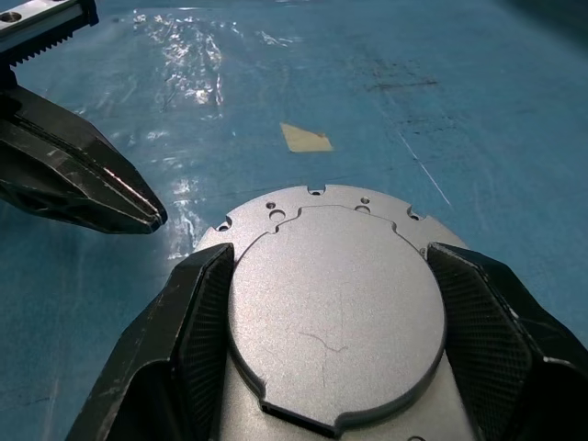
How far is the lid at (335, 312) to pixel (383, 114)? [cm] 18.3
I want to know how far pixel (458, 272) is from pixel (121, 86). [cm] 24.0
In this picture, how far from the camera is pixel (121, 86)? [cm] 24.0
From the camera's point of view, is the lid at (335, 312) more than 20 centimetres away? no
